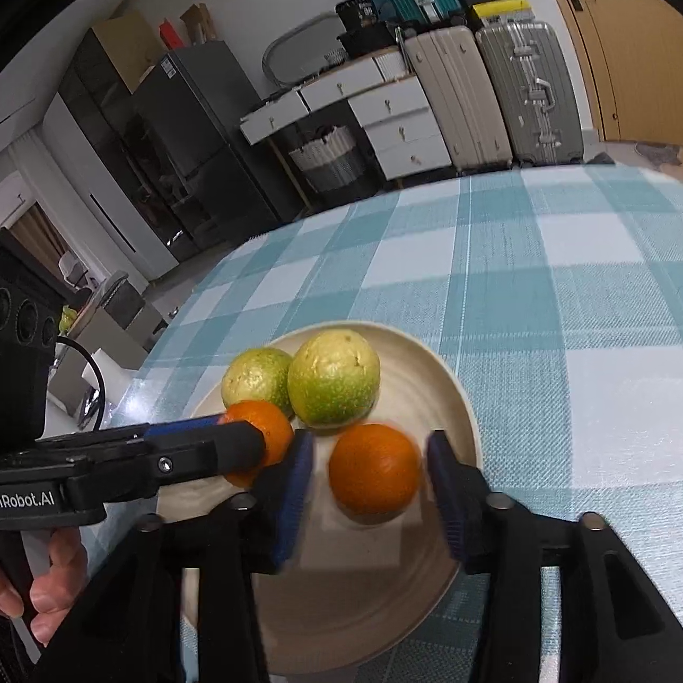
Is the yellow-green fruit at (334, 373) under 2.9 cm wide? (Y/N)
N.
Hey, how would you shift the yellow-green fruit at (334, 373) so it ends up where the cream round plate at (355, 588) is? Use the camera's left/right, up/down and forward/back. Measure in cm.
Right by 1.0 cm / down by 9.9 cm / back by 3.4 cm.
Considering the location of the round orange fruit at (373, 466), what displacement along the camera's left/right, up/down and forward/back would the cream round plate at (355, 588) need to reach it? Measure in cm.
Right by 0.8 cm / up by 6.7 cm / back by 1.0 cm.
